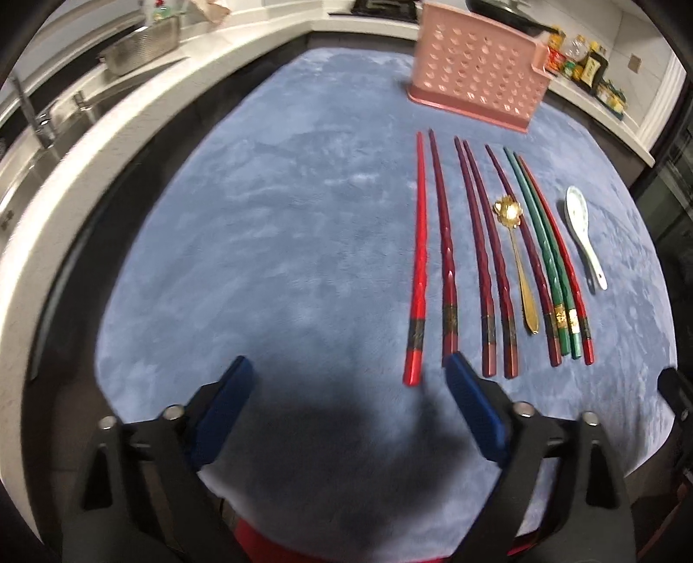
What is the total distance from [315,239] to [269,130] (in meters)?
0.159

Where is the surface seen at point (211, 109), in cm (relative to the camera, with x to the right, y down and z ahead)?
(-21.1, -26.6, 31.1)

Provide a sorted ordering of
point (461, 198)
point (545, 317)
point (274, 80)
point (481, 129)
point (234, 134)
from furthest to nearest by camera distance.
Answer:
point (274, 80)
point (481, 129)
point (234, 134)
point (461, 198)
point (545, 317)

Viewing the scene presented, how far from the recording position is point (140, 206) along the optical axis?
23.5 cm

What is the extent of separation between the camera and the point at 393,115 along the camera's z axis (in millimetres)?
261

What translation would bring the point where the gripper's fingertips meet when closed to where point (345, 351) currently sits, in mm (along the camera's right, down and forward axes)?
(-1, 5, 19)

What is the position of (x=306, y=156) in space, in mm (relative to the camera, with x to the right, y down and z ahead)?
(-37, -114, 222)

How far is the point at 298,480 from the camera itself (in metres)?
0.116

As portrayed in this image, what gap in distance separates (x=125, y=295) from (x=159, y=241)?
5.4 cm

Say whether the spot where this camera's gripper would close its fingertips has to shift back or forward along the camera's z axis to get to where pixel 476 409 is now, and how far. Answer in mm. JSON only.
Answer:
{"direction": "back", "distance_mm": 50}

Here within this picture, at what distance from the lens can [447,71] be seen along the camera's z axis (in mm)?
231

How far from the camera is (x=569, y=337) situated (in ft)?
0.501

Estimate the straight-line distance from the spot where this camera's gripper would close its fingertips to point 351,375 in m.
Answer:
0.023

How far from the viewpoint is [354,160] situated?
22.1cm

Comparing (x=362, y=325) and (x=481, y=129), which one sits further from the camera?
(x=481, y=129)

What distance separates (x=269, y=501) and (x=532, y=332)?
0.200m

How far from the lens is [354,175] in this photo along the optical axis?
0.211 metres

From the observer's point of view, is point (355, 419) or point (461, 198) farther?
point (461, 198)

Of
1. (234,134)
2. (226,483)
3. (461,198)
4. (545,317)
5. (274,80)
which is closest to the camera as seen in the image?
(226,483)

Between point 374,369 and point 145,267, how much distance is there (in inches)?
7.48

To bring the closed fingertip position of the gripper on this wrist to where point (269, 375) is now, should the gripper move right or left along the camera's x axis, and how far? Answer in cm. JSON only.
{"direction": "left", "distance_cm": 4.5}

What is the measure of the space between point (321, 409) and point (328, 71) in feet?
1.481

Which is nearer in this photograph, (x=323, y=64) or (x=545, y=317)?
(x=545, y=317)

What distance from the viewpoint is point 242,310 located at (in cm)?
15.8

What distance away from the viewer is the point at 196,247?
0.178 meters

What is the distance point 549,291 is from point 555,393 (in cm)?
8.2

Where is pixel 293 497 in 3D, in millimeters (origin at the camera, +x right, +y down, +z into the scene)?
(-30, 121, 111)
